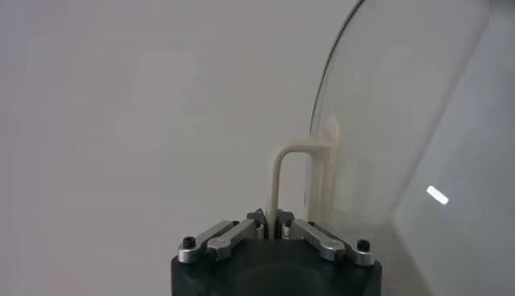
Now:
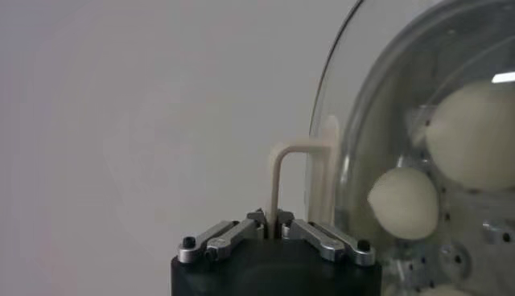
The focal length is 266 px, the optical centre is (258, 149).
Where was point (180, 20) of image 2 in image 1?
out of view
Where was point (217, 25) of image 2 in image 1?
out of view
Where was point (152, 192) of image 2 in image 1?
out of view
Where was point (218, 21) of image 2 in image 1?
out of view
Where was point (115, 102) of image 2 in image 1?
out of view
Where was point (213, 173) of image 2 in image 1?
out of view
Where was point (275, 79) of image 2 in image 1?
out of view
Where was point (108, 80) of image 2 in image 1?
out of view
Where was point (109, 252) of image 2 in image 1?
[125, 23]
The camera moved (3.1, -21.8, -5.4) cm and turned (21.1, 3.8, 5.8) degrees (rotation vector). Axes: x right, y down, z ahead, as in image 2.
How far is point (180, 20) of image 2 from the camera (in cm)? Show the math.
In image 1: out of view, so can't triangulate
Depth by eye: about 45.1 cm
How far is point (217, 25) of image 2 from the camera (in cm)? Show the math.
In image 1: out of view, so can't triangulate
Depth by eye: about 45.5 cm
